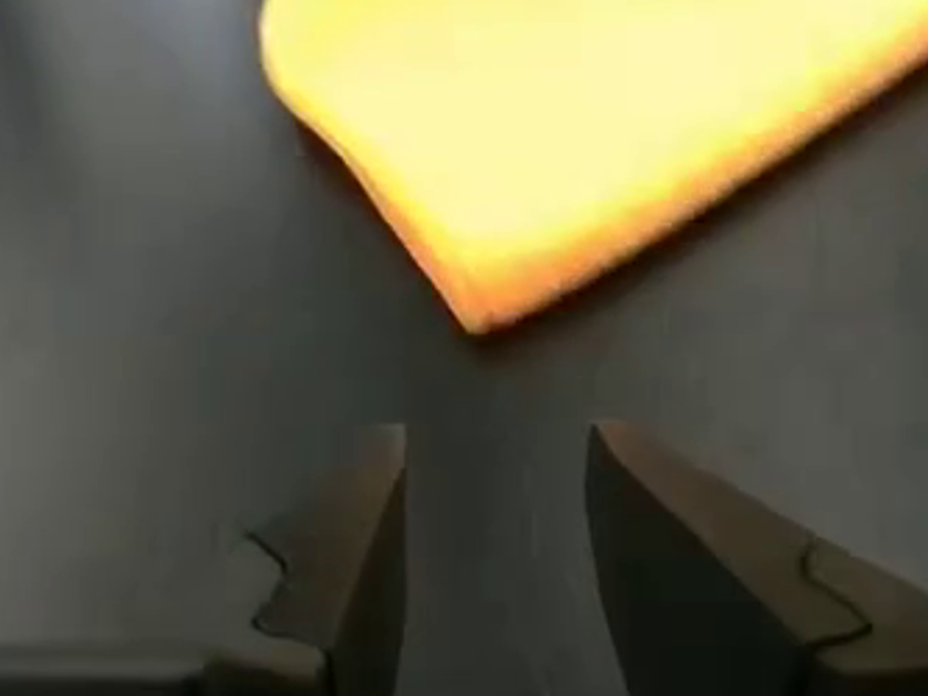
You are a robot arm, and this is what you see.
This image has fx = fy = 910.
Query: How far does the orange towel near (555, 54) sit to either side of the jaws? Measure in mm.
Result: 25 to the right
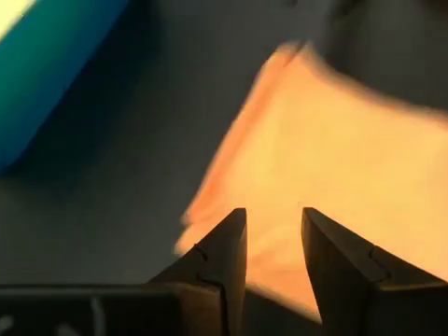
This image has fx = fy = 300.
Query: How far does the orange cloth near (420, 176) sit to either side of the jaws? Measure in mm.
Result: 108 to the right
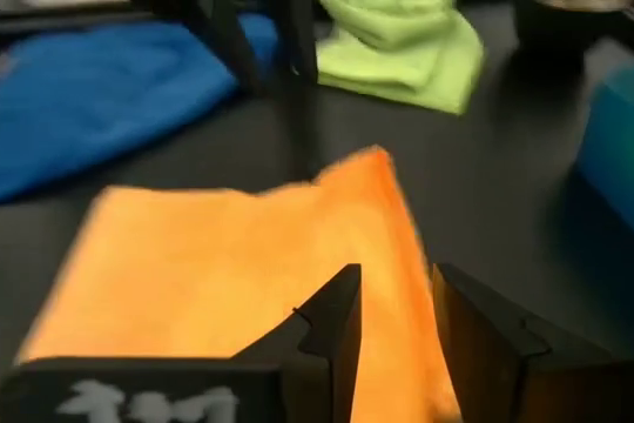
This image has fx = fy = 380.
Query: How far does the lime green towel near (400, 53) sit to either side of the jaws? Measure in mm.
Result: 29 to the right
